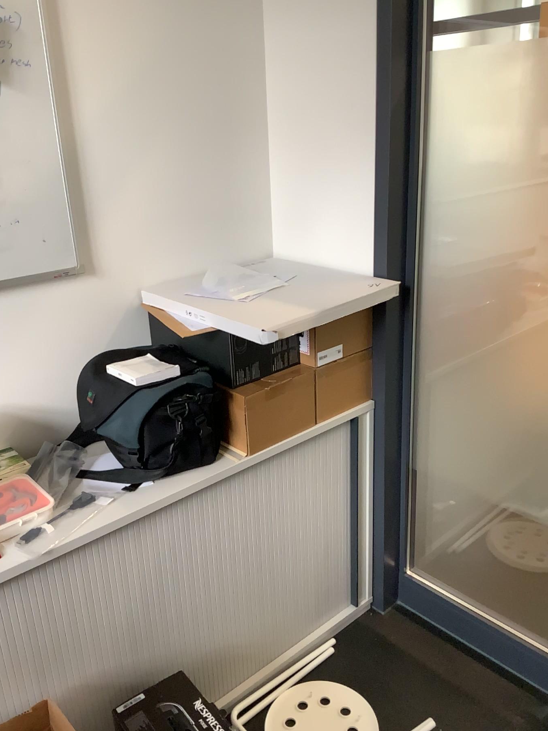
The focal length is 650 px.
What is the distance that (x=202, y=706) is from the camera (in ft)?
5.07

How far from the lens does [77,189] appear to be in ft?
5.40

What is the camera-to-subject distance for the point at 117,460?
1.62 metres

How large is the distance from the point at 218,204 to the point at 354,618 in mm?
1427

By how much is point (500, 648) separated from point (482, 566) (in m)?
0.45

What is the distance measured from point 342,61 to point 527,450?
1199 mm

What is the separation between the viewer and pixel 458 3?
8.38 ft

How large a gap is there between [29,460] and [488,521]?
1835 millimetres

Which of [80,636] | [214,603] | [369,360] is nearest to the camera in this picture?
[80,636]

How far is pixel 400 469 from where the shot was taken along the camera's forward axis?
2079 millimetres

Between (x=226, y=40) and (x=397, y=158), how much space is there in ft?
2.03

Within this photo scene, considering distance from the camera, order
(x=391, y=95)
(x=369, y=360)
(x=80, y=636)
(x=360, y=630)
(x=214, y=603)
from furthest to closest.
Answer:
(x=360, y=630) > (x=369, y=360) > (x=214, y=603) > (x=391, y=95) > (x=80, y=636)

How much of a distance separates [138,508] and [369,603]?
3.49 feet

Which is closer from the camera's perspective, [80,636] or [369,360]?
[80,636]

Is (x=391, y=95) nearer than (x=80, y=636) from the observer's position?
No

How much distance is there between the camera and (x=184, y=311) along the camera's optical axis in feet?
5.48

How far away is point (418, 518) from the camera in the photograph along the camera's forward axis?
266 cm

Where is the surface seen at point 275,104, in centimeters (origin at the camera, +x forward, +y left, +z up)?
(196, 0, 80)

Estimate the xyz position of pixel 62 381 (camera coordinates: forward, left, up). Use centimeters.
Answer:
(177, 58, -4)

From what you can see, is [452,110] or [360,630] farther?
[360,630]

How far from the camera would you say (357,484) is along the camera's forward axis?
204 cm

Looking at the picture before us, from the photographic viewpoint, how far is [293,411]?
1775 millimetres

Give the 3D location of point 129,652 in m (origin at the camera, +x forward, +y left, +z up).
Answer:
(1.61, 0.35, -0.70)
